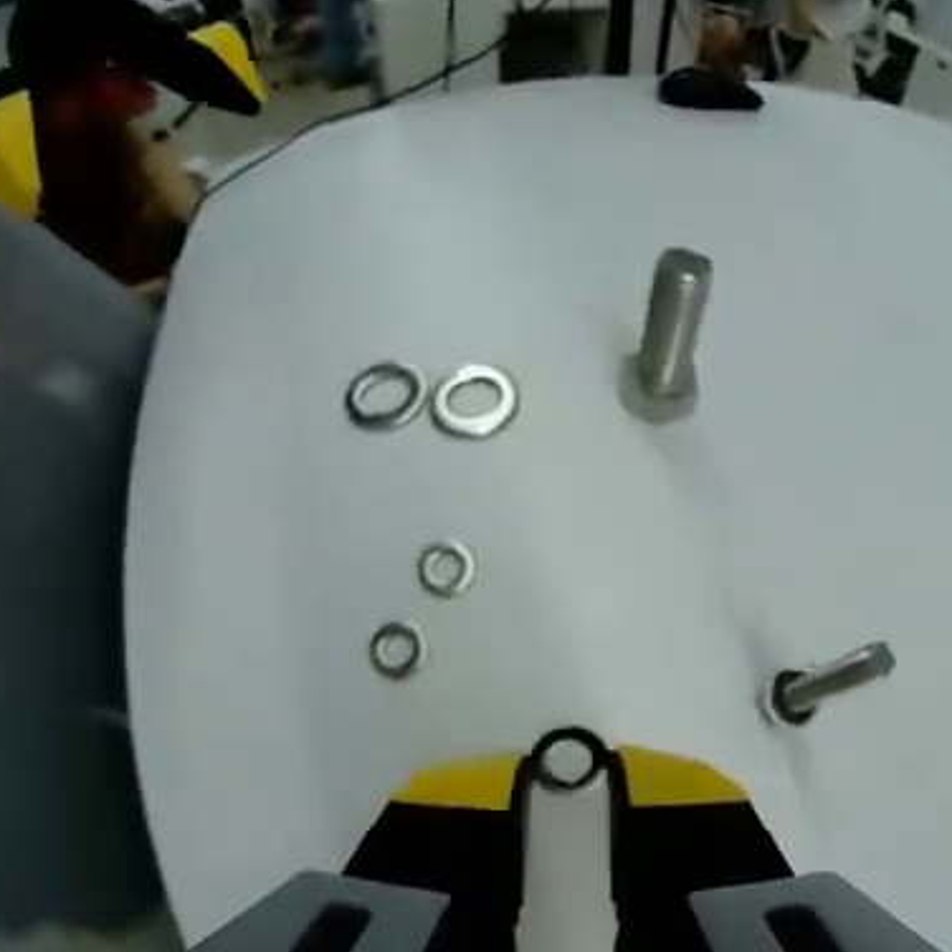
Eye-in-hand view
Please check if the small silver washer at (484,424)'s width goes beyond 2.5 cm. Write 1 for yes and 0 for no.
Answer: 1
